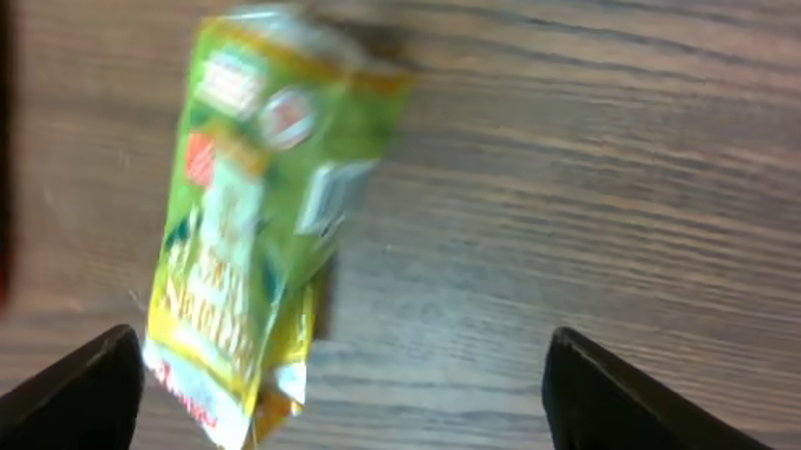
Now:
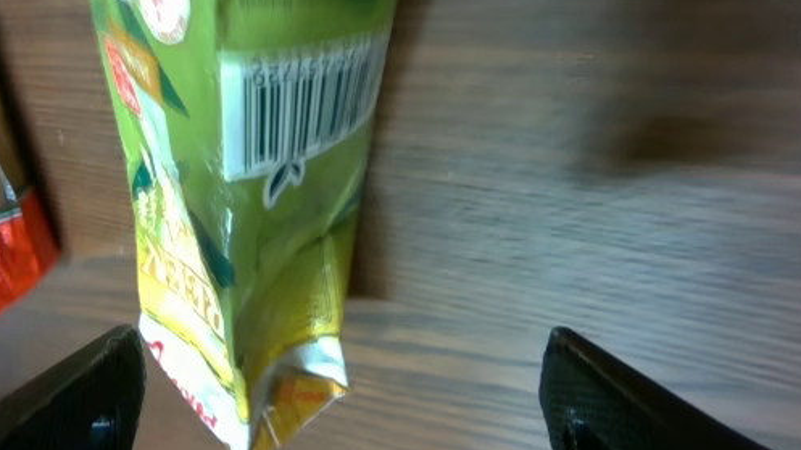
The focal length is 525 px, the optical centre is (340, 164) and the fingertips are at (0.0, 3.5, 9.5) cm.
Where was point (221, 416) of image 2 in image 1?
[222, 416]
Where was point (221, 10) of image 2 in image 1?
[327, 137]
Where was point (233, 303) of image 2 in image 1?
[271, 321]
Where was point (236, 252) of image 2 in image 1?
[289, 282]
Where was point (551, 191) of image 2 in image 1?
[457, 258]
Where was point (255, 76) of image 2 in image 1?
[331, 174]
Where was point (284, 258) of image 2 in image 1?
[291, 296]
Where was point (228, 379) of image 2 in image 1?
[232, 387]
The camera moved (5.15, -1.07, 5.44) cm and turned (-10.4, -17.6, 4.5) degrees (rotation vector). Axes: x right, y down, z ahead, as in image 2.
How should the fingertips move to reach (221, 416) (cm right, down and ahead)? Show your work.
Same point in image 1: (222, 416)
Lens distortion: small
Without the rotation = (222, 416) rotated by (10.4, 17.6, -4.5) degrees = (403, 305)
Parallax in x = 403 - 221 = 182 px
Pixels from centre = 403 - 340 = 63 px
Depth = (focal length * move right - pixels from centre * move ahead) / parallax = (525 * 5.15 - 63 * 5.44) / 182 = (2703.75 - 342.72) / 182 = 2361.03 / 182 = 13.0 cm
Right of the camera = (x - centre x) * depth / focal length = (221 - 340) * 13.0 / 525 = -2.9 cm
Down from the camera = (y - centre y) * depth / focal length = (416 - 164) * 13.0 / 525 = 6.2 cm
Offset = (right, down, depth) - fingertips = (-2.9, 6.2, 13.0) - (0.0, 3.5, 9.5) = (-2.9, 2.7, 3.5) cm
Between the fingers? no
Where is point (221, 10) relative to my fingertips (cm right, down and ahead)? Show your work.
Same point in image 1: (327, 137)
Lens distortion: small
Without the rotation = (327, 137) rotated by (10.4, 17.6, -4.5) degrees = (488, 30)
Parallax in x = 488 - 221 = 267 px
Pixels from centre = 488 - 340 = 148 px
Depth = (focal length * move right - pixels from centre * move ahead) / parallax = (525 * 5.15 - 148 * 5.44) / 267 = (2703.75 - 805.12) / 267 = 1898.63 / 267 = 7.1 cm
Right of the camera = (x - centre x) * depth / focal length = (221 - 340) * 7.1 / 525 = -1.6 cm
Down from the camera = (y - centre y) * depth / focal length = (10 - 164) * 7.1 / 525 = -2.1 cm
Offset = (right, down, depth) - fingertips = (-1.6, -2.1, 7.1) - (0.0, 3.5, 9.5) = (-1.6, -5.6, -2.4) cm
Between the fingers? no
